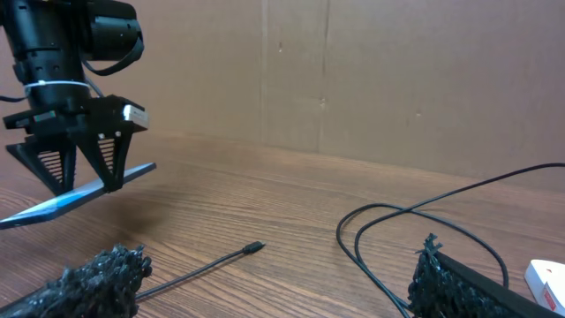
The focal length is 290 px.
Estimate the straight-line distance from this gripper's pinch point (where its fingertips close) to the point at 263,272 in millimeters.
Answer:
261

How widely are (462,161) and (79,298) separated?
2.063 ft

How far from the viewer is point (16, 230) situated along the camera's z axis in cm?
40.7

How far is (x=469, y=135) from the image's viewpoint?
53.1 centimetres

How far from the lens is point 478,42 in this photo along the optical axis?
47.7 centimetres

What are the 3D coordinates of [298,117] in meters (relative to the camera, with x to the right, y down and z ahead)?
(0.043, -0.092, 0.652)

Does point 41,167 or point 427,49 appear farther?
point 427,49

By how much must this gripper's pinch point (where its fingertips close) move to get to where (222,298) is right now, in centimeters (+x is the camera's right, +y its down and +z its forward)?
(-6.1, 11.5, 20.9)

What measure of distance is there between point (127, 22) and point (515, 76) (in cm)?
59.3

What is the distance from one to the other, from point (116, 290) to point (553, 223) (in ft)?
1.875

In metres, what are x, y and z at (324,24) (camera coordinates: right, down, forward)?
(0.088, -0.263, 0.564)

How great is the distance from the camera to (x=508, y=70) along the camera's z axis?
47.5 cm

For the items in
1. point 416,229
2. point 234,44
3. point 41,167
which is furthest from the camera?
point 234,44

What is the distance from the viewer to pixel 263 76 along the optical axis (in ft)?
2.139

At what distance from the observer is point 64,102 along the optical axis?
0.272 m

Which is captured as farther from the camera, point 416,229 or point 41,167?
point 416,229

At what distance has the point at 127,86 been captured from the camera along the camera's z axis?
2.714 ft

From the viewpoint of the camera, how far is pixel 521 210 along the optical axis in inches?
17.79

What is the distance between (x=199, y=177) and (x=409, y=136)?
424mm

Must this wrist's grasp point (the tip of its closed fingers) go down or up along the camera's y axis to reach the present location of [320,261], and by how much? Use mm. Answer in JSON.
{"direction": "down", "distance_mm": 93}

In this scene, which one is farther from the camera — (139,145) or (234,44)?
(139,145)

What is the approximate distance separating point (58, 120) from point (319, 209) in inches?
13.78

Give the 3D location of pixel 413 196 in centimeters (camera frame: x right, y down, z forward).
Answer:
(22.8, 6.7, 48.7)

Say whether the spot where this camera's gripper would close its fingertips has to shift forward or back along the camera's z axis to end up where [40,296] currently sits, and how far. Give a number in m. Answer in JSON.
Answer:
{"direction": "back", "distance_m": 0.035}

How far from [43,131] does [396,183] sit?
1.708ft

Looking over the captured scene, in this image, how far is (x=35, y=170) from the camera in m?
0.310

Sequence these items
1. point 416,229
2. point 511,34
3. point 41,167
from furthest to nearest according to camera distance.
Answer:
point 511,34, point 416,229, point 41,167
